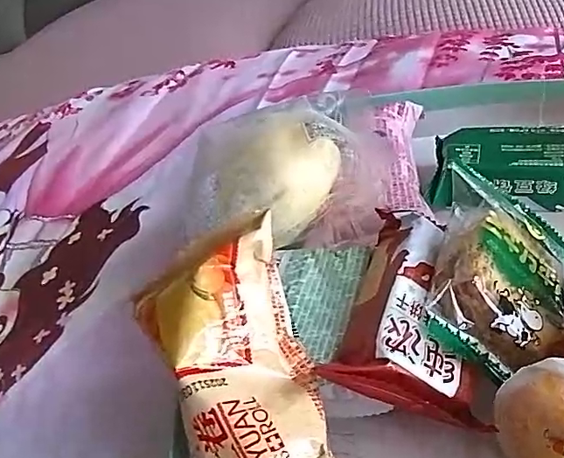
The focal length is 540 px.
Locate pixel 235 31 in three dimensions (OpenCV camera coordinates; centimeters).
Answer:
(-6.8, -23.7, 61.9)

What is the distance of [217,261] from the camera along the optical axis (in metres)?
0.160

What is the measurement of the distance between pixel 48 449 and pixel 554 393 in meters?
0.215

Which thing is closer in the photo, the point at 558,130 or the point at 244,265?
the point at 244,265

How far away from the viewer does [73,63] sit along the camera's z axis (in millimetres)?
696

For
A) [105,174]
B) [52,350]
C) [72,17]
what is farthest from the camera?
[72,17]

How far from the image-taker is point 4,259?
354 millimetres

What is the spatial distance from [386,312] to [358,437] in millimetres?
50

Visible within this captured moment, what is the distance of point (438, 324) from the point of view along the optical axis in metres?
0.157

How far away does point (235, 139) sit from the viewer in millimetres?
213

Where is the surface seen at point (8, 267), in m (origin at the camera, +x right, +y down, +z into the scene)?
(-0.195, 0.016, 0.344)

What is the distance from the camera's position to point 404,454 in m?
0.164

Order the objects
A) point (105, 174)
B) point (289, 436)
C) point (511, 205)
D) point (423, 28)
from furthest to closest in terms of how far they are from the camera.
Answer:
point (423, 28) > point (105, 174) > point (511, 205) > point (289, 436)

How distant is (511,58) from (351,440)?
1.000 ft

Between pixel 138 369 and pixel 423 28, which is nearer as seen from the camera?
pixel 138 369

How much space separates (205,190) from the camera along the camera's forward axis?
21.3 centimetres

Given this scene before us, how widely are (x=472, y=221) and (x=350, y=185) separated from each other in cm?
6.9

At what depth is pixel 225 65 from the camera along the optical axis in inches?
18.30

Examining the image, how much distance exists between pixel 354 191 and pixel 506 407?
0.377 feet

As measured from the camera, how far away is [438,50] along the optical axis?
1.254ft

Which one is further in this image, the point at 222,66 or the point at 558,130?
the point at 222,66

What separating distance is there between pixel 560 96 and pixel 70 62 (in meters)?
0.654

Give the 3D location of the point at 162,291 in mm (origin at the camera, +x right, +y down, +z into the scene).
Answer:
(-39, 18, 169)
